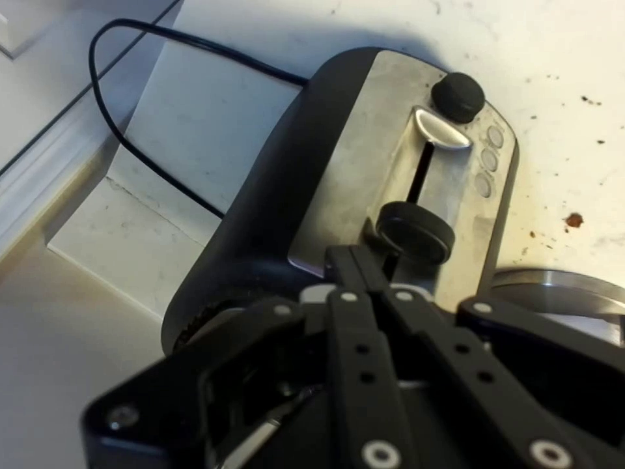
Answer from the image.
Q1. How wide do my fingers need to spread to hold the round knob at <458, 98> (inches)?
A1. roughly 1 in

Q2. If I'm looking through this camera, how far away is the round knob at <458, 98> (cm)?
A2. roughly 25 cm

